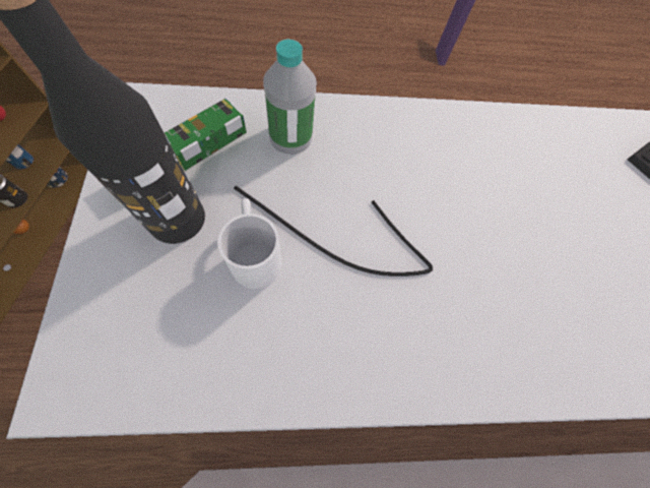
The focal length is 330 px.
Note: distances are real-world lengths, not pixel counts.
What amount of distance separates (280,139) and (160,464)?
1.166 meters

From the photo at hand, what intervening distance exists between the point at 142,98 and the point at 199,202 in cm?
16.3

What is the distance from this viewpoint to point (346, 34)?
77.31 inches

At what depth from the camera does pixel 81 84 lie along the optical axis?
0.232 metres

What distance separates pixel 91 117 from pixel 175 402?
29.5 centimetres

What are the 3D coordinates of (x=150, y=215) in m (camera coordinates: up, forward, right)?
(0.032, 0.360, -0.190)

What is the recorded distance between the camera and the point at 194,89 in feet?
1.767

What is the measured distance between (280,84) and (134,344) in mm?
353

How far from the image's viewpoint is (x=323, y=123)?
1.753ft

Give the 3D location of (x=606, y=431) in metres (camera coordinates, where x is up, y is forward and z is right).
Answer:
(-0.703, 1.240, 1.058)

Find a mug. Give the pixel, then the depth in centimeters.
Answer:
(251,248), 43.8 centimeters

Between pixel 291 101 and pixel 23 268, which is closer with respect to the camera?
pixel 291 101

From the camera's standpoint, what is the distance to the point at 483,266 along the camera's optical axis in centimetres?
46.1

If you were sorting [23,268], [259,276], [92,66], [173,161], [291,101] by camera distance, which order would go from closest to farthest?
1. [92,66]
2. [173,161]
3. [259,276]
4. [291,101]
5. [23,268]

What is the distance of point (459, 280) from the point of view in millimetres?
450

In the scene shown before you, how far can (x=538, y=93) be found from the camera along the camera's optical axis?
75.15 inches

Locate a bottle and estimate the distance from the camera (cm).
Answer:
(289, 100), 40.9 cm

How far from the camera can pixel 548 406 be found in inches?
15.66

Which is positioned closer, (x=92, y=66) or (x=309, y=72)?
(x=92, y=66)
